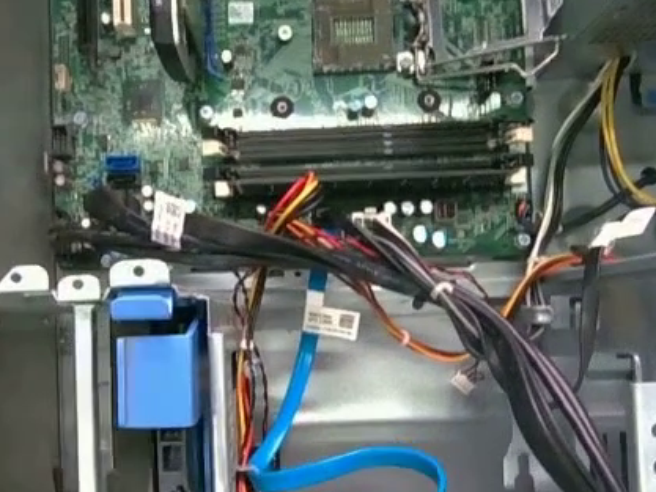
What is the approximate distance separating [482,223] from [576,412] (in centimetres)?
12.2

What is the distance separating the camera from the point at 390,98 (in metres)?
0.330

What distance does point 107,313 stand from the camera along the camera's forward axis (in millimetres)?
179

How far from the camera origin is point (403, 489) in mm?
325

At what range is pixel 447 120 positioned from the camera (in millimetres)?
331

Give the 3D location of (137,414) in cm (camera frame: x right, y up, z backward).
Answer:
(-5.4, -4.8, -16.9)

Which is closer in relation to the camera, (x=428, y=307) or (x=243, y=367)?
(x=243, y=367)

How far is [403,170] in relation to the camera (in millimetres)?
314

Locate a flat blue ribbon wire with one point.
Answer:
(367, 458)

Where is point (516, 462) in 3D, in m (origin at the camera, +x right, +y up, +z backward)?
(0.081, -0.094, -0.272)

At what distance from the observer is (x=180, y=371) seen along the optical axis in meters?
0.172

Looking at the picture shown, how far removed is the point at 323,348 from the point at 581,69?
0.632 feet

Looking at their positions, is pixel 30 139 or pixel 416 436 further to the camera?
pixel 416 436

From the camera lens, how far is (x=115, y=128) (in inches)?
12.51

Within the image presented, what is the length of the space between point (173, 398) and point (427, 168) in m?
0.188

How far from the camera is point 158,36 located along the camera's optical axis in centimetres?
25.9

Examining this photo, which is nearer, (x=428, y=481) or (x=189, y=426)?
(x=189, y=426)

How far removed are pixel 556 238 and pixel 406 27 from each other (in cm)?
13.2
